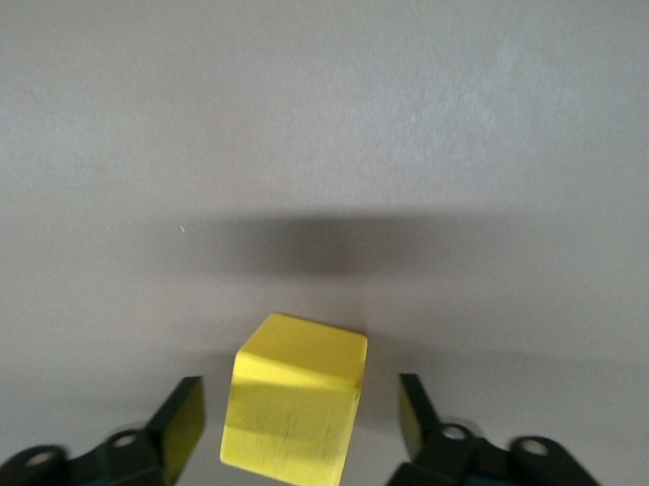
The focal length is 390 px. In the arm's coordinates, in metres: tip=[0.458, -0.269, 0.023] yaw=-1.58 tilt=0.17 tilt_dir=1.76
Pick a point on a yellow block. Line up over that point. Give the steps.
Yellow block: pixel (294, 403)
Spot straight below the gripper: (301, 387)
Error right in the image ≈ 0.000 m
Error up in the image ≈ 0.000 m
Image right, in the arm's axes = (cos(yaw), sin(yaw)) = (cos(-1.58), sin(-1.58)) = (-0.009, -1.000)
Image up, in the arm's axes = (-sin(yaw), cos(yaw)) = (1.000, -0.009)
Move = error right × image right + error up × image up = 0.000 × (-0.009, -1.000) + 0.000 × (1.000, -0.009) = (0.000, 0.000) m
New position = tip + move = (0.458, -0.269) + (0.000, 0.000) = (0.458, -0.269) m
Distance to move = √(0.000² + 0.000²) = 0.000 m
Already lined up (within 0.02 m)? 0.000 < 0.02, so yes
